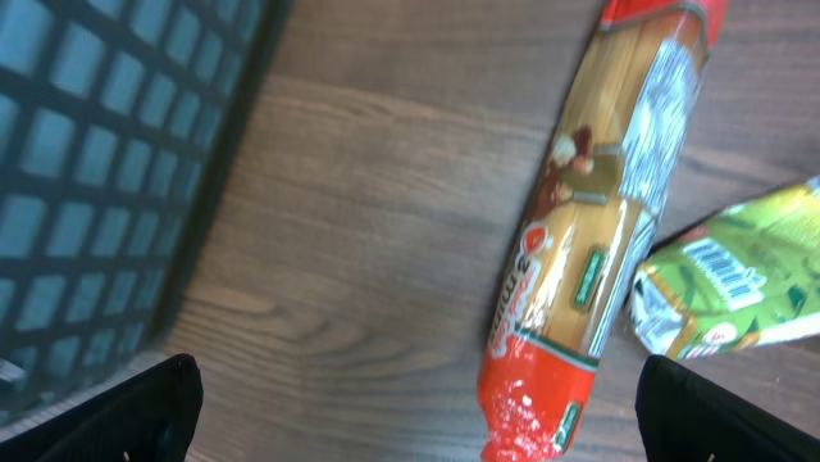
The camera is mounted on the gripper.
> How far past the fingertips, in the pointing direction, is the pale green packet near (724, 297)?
about 8.9 cm
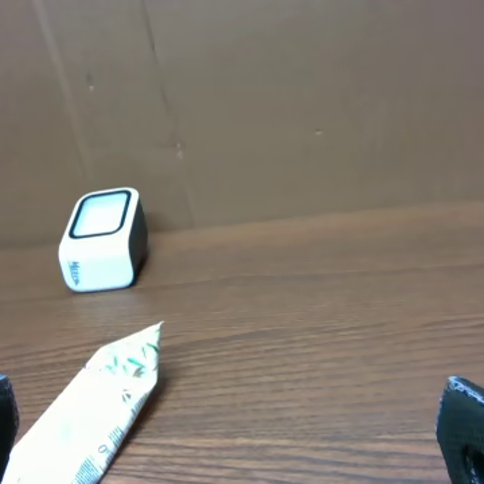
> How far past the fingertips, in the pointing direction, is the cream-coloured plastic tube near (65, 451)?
about 12.5 cm
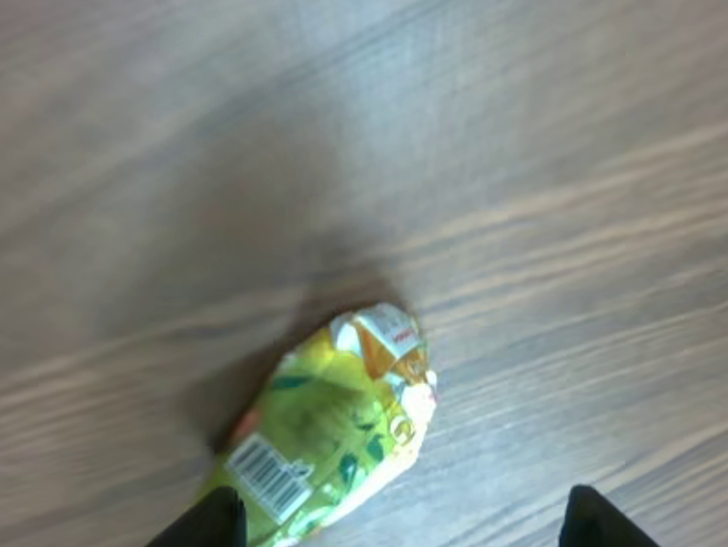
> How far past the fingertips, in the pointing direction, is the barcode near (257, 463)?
about 13.5 cm
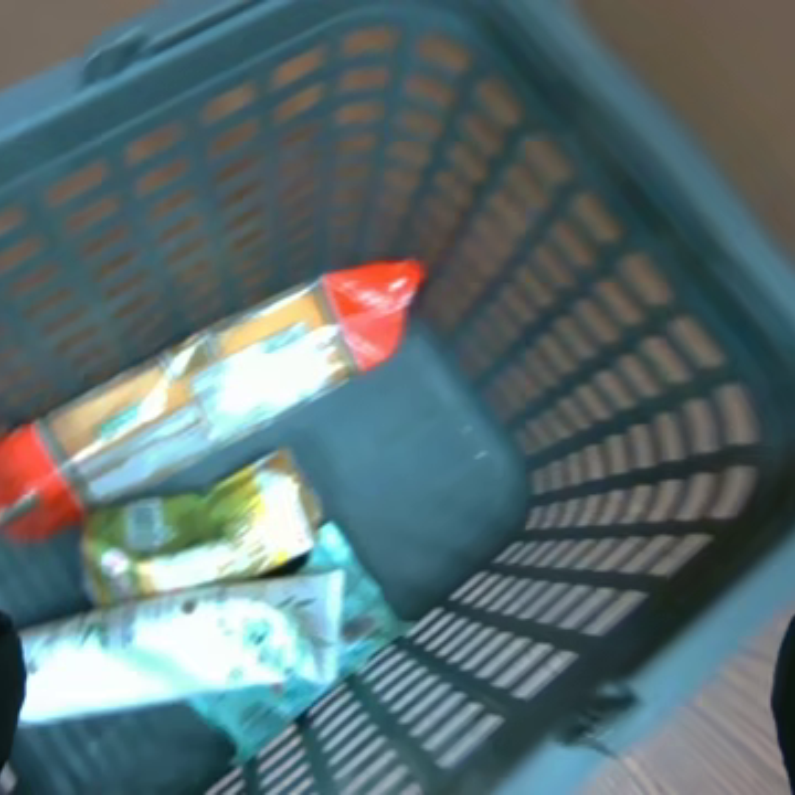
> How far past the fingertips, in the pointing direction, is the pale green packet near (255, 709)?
about 22.2 cm
